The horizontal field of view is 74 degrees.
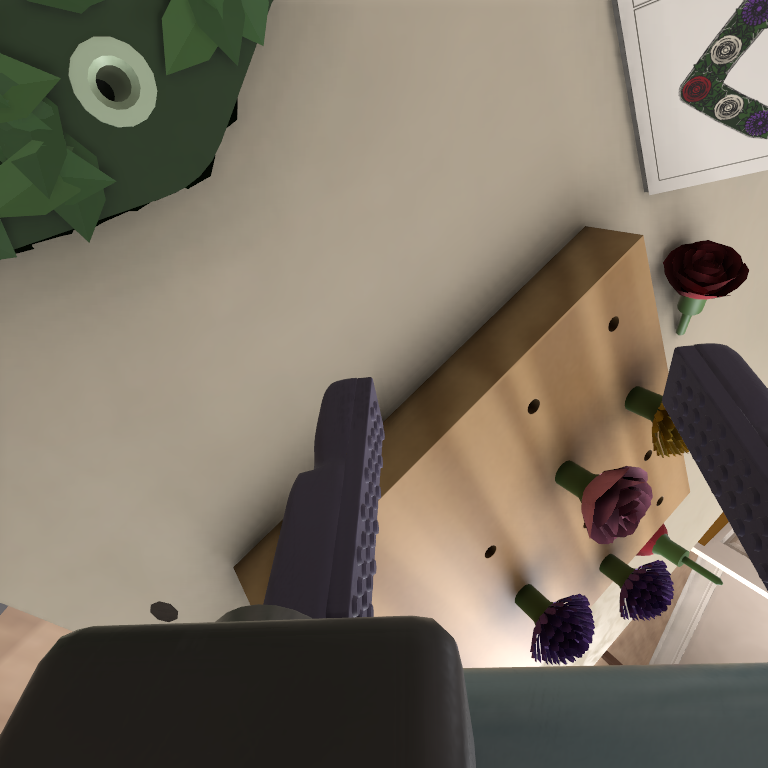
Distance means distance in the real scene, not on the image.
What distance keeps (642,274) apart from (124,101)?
0.278m

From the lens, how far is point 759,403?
0.295 feet

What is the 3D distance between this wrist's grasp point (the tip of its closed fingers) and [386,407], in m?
0.170

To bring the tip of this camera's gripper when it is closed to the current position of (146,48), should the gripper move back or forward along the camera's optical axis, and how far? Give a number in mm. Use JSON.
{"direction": "forward", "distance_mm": 18}

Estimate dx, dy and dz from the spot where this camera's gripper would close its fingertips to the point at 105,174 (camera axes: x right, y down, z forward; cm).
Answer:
(-7.6, -6.2, 2.1)

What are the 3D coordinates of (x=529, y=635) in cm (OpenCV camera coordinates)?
(11.5, 19.8, 40.1)

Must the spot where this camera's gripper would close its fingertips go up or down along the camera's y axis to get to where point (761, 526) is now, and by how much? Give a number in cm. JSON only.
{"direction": "down", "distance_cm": 1.8}

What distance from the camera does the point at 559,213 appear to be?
0.304 metres

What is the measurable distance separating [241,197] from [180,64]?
0.067 m

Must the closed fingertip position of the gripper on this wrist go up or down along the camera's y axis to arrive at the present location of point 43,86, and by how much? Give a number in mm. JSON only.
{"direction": "up", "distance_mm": 78}

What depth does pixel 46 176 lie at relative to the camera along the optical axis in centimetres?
13.4

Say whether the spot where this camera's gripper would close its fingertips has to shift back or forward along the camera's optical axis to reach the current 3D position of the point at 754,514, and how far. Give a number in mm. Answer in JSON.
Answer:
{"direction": "back", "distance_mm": 37}

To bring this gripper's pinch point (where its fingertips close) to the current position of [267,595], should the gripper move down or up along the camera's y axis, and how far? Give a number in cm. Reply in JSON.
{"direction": "down", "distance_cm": 2.8}

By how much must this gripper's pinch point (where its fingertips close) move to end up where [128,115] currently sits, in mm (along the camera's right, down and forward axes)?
(-69, -78, 21)

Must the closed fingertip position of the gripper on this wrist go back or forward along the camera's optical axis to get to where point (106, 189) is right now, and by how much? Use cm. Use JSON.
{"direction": "forward", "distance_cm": 2.5}

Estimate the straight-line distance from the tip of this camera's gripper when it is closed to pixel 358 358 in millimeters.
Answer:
148

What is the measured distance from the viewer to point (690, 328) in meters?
0.437

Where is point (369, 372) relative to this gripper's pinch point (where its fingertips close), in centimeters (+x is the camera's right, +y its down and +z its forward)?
(-0.7, -1.0, 15.4)

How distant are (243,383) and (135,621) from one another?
0.133 meters

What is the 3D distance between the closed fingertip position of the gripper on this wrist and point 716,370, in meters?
0.068
